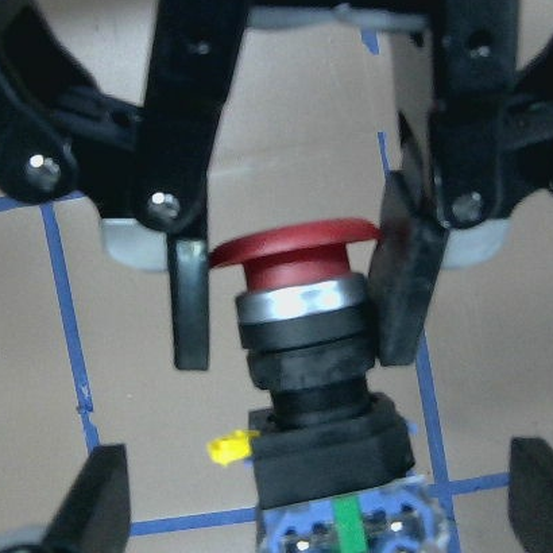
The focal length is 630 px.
In this picture, how far from the camera is the blue-white block @ column 354, row 529?
a. 7.2 cm
b. 12.5 cm
b.
Sideways move to line up with the blue-white block @ column 354, row 529, please.
0.5 cm right.
